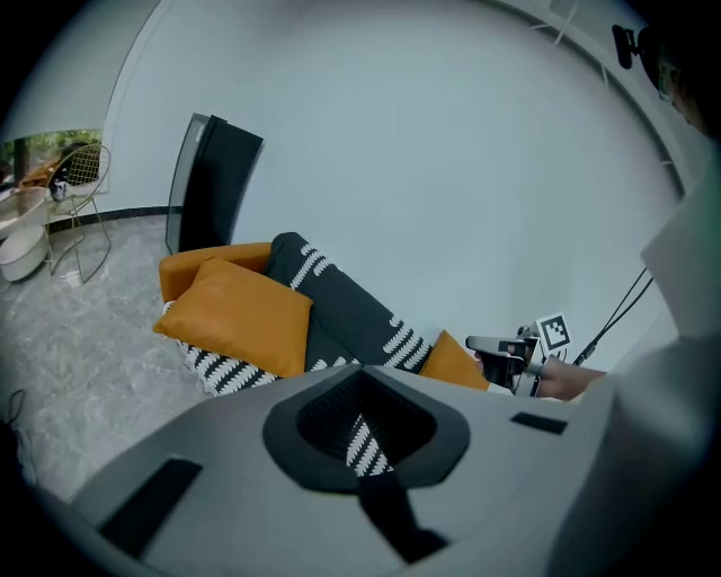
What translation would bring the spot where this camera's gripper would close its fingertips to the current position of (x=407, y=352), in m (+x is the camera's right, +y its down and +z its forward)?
(0.202, 0.271, 0.657)

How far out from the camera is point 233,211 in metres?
1.00

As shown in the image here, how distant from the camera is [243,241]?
106.1 centimetres

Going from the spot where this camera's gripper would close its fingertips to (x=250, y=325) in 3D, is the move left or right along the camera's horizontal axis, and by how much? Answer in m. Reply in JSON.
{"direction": "left", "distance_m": 0.371}

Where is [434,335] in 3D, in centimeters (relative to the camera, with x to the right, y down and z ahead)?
(35.0, 25.1, 78.4)

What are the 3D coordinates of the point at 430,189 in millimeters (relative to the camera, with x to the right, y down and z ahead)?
(285, -399, 637)

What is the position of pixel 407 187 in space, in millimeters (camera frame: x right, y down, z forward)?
(190, -417, 665)

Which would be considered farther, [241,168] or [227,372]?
[241,168]

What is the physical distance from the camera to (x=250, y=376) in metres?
0.47

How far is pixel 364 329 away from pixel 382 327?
0.287 feet

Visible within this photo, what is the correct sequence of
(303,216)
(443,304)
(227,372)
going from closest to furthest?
(227,372) → (443,304) → (303,216)

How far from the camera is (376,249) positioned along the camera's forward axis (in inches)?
30.60

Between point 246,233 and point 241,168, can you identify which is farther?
point 246,233

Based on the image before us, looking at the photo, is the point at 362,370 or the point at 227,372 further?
the point at 227,372

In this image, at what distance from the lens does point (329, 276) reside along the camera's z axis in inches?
32.72

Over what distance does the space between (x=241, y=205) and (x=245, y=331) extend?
1.01 metres

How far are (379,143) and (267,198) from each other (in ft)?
2.38

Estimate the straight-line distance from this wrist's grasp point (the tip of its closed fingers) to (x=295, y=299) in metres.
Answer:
0.65

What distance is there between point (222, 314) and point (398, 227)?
742mm

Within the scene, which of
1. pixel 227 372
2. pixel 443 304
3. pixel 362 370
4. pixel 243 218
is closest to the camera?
pixel 362 370

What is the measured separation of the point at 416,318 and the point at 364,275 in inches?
12.88

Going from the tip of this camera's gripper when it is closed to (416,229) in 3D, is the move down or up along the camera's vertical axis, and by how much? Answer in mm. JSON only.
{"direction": "up", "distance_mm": 291}

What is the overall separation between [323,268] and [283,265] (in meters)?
0.23

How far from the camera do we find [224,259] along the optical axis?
594mm

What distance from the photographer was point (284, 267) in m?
0.85

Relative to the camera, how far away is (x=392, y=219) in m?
0.72

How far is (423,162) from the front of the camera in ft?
2.02
